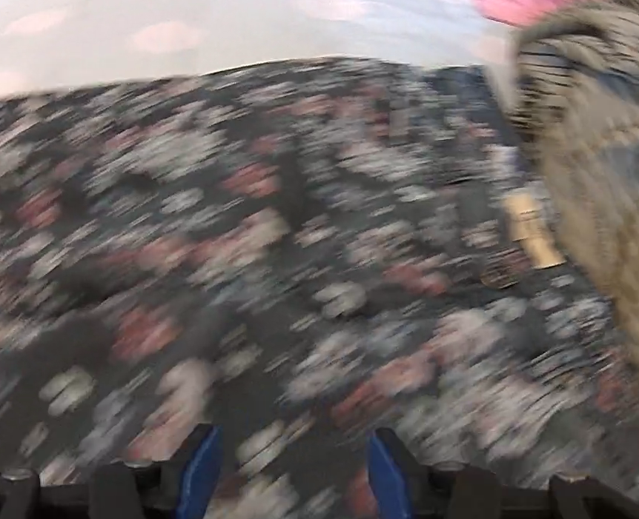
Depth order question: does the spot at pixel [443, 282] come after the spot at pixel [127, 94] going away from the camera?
No.
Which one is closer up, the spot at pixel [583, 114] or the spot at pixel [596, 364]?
The spot at pixel [596, 364].
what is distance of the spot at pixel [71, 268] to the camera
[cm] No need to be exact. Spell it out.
Twenty-five centimetres.
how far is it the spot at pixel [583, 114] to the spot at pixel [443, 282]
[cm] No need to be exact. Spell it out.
Fifteen centimetres.
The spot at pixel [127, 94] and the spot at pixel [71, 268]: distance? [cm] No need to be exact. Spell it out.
Twenty-one centimetres.
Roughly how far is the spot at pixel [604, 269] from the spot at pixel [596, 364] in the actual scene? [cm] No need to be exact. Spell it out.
Seven centimetres.
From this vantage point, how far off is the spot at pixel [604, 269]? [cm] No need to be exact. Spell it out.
Twenty-eight centimetres.
